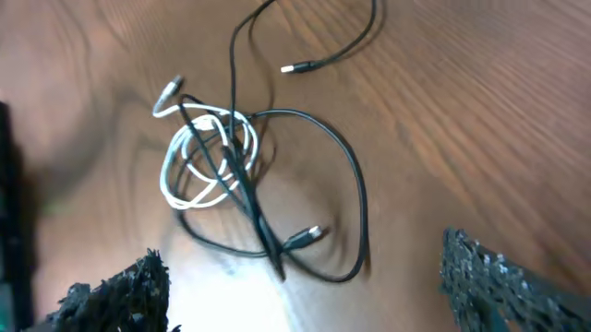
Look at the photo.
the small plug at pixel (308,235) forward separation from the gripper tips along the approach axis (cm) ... 13
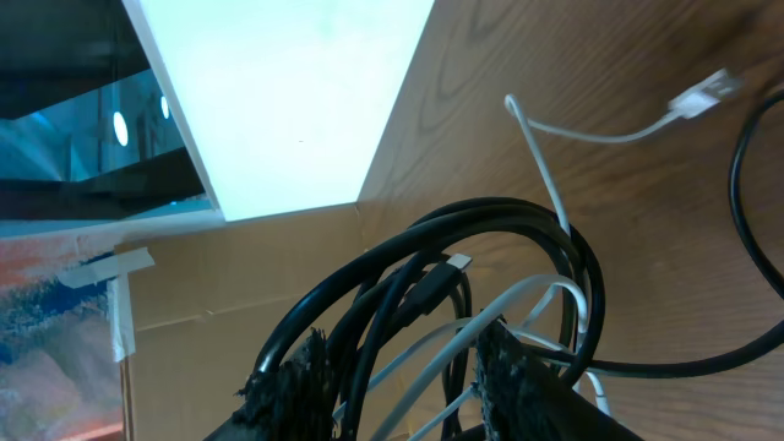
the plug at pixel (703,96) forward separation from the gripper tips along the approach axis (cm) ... 16
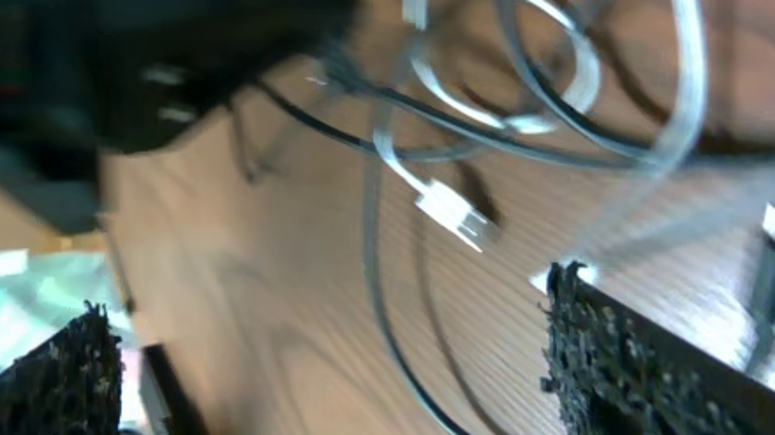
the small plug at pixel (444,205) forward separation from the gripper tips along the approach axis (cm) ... 12
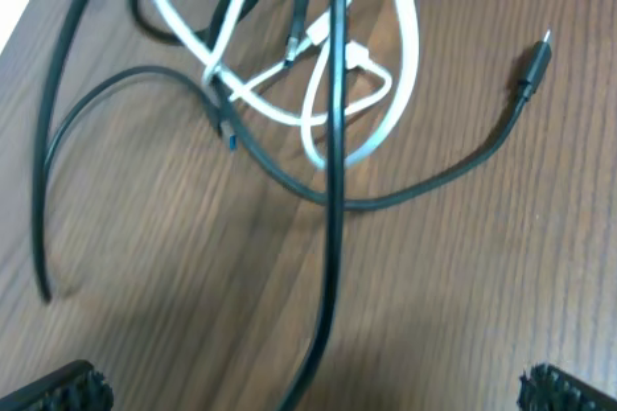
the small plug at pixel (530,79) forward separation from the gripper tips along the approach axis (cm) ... 13
